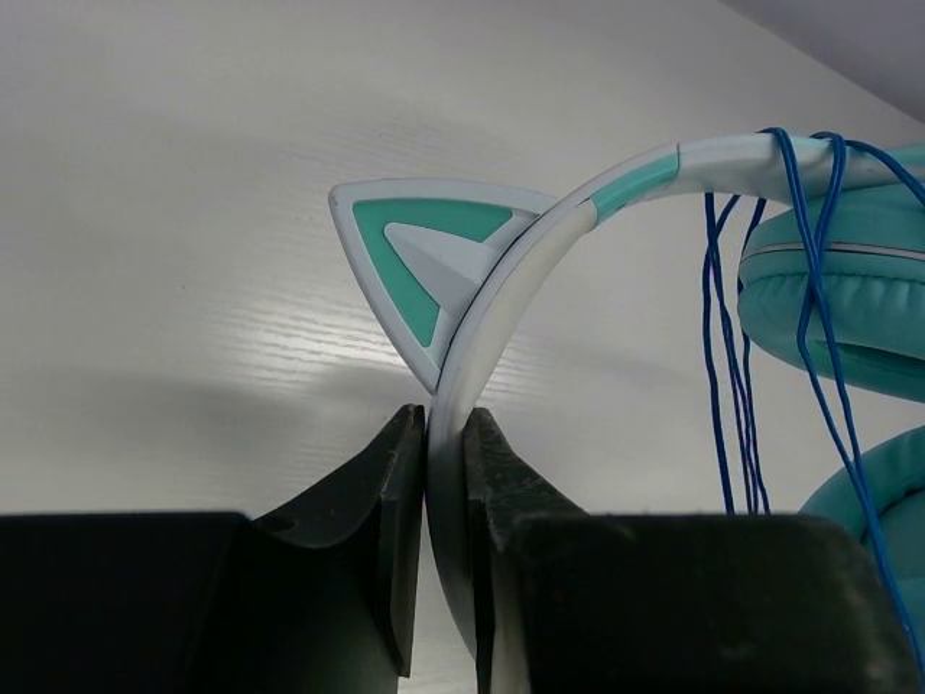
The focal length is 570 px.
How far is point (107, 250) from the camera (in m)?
0.225
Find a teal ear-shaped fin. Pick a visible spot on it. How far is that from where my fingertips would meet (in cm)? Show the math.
Where the fingertips would meet: pixel (444, 416), depth ≈ 14.9 cm
Teal ear-shaped fin: pixel (422, 239), depth ≈ 11.7 cm
Ahead = object depth - fingertip depth = 11.7 - 14.9 = -3.2 cm
Right of the fingertips ≈ -0.3 cm
Down from the fingertips ≈ -4.0 cm
Total distance = sqrt(ahead^2 + right^2 + down^2) = sqrt((-3.2)^2 + (-0.3)^2 + (-4.0)^2) = 5.1 cm
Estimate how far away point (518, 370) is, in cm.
30.5
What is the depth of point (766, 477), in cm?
38.1
